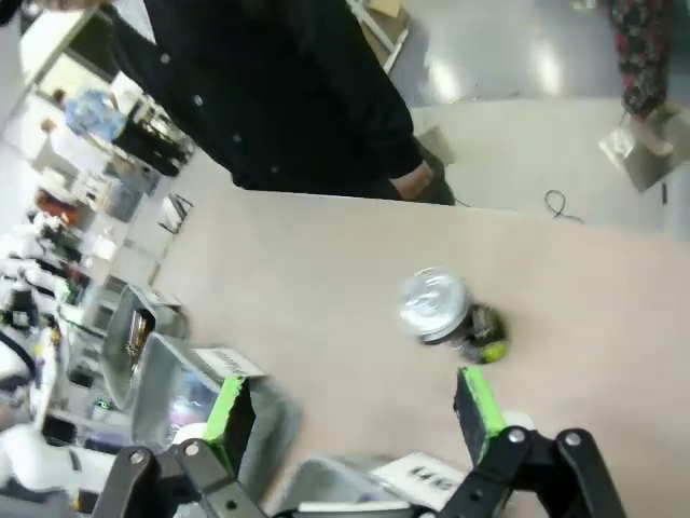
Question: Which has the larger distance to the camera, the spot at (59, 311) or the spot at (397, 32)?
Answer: the spot at (397, 32)

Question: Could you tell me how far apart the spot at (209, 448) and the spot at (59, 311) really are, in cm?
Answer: about 230.3cm

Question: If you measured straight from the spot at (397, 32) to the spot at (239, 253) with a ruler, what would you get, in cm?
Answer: about 222.2cm

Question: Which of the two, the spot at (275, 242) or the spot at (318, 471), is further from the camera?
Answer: the spot at (275, 242)

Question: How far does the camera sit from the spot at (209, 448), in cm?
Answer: about 9.4cm

